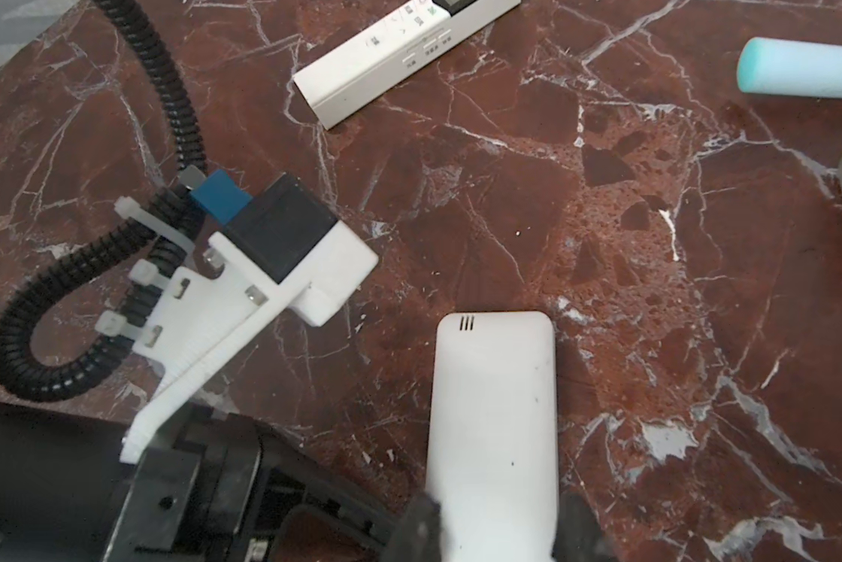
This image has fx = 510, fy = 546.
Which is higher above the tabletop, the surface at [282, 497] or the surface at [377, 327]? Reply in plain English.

The one that's higher is the surface at [282, 497].

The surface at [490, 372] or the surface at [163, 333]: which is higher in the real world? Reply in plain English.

The one that's higher is the surface at [163, 333].

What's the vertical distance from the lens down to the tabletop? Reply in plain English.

The camera is 9.3 in above the tabletop.

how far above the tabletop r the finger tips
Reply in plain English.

The fingertips are 5.2 in off the tabletop.

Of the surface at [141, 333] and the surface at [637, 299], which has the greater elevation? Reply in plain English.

The one that's higher is the surface at [141, 333].

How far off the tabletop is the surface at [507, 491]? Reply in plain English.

Measured up from the tabletop, the surface at [507, 491] is at 0.6 in.

